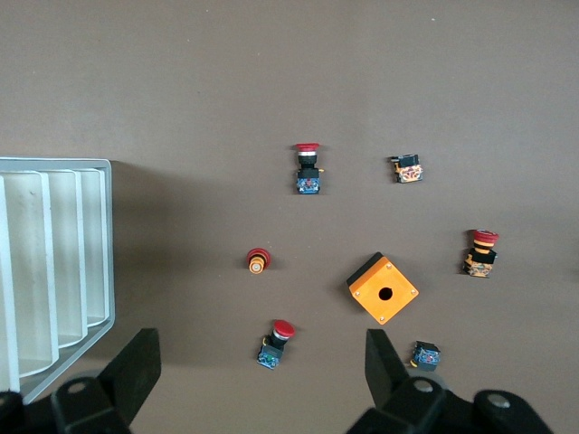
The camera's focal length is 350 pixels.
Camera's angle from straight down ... 9 degrees
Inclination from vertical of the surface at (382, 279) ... 87 degrees
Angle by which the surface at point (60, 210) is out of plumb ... 7 degrees
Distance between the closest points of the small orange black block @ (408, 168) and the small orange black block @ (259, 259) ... 23.9 cm
